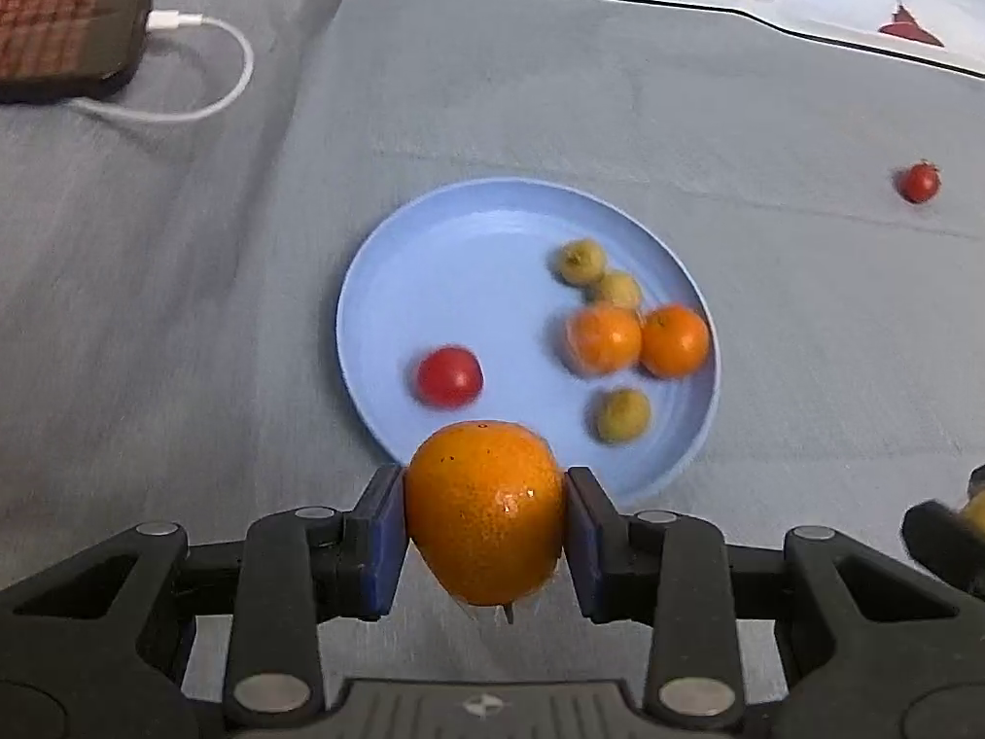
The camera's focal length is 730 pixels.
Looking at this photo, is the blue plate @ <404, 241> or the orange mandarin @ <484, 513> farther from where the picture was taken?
Probably the blue plate.

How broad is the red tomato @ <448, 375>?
It measures about 3.1 centimetres.

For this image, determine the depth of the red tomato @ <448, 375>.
Roughly 33.2 centimetres.

